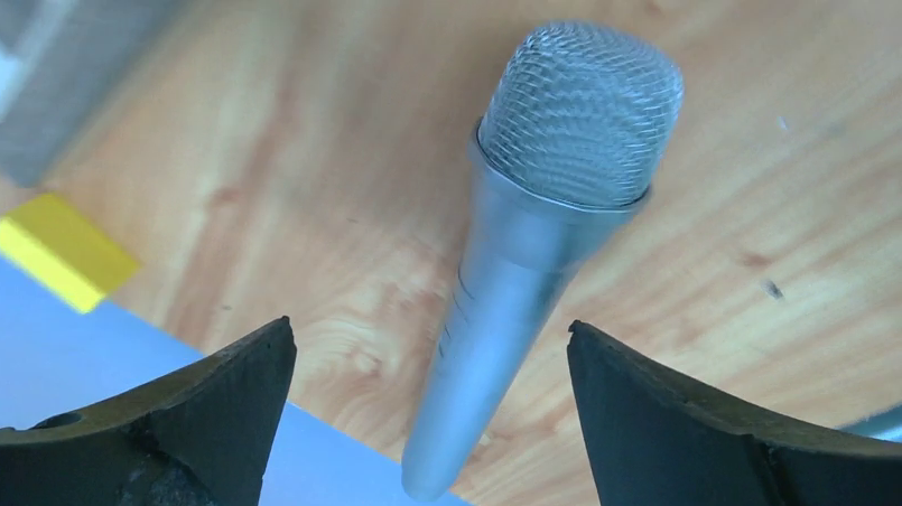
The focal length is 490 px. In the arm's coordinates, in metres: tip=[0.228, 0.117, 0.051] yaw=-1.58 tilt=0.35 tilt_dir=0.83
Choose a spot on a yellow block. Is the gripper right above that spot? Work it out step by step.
Yellow block: at (42, 235)
Going straight down, the gripper lands at: (463, 247)
Error right in the image ≈ -0.181 m
Error up in the image ≈ -0.013 m, after correcting for the viewing angle (in raw pixels, the point is above the landing spot)
Image right, in the arm's axes = (cos(yaw), sin(yaw)) = (cos(-1.58), sin(-1.58)) = (-0.009, -1.000)
Image up, in the arm's axes = (-sin(yaw), cos(yaw)) = (1.000, -0.009)
Move = error right × image right + error up × image up = -0.181 × (-0.009, -1.000) + (-0.013) × (1.000, -0.009) = (-0.011, 0.181) m
New position = tip + move = (0.228, 0.117) + (-0.011, 0.181) = (0.217, 0.298) m
Distance to move = √((-0.011)² + 0.181²) = 0.181 m
Lined up (within 0.02 m)? 0.181 ≥ 0.02, so no
